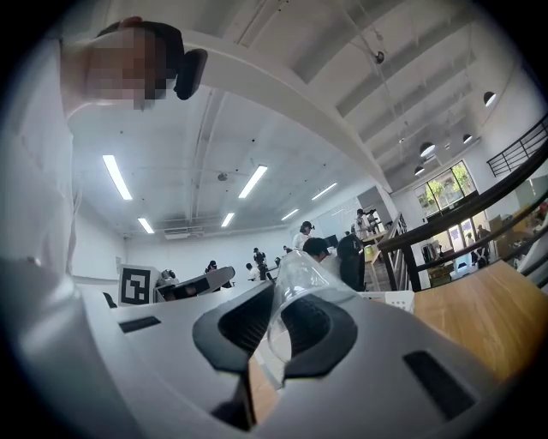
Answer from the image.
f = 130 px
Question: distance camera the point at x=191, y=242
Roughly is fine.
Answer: 472 centimeters

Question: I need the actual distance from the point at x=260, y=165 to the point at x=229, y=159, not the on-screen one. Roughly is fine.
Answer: 113 centimeters

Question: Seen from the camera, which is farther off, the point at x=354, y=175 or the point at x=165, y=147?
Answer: The point at x=354, y=175

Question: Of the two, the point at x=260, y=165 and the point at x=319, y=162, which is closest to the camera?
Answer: The point at x=260, y=165

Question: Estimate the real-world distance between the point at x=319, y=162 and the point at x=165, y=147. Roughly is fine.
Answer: 427 centimeters

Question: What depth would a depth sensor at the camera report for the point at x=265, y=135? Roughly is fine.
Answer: 262 centimeters

